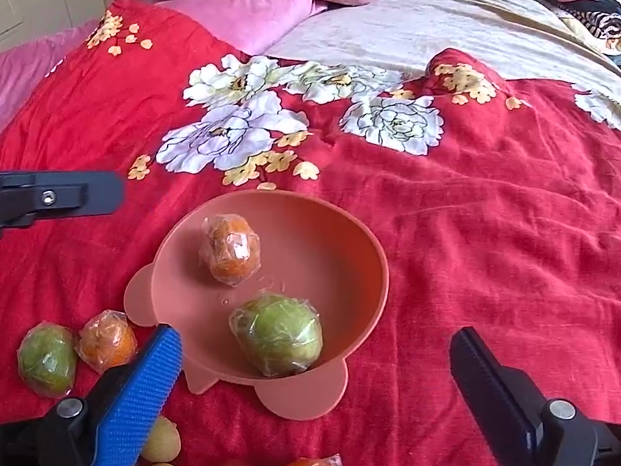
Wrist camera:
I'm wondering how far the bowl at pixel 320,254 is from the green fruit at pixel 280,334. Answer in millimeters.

I get 78 millimeters.

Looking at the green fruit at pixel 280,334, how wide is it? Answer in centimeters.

About 4.3 centimeters, judging by the image.

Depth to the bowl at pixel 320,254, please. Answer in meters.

It's 0.248 meters away.

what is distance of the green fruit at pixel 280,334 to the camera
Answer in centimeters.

18.2 centimeters or so.

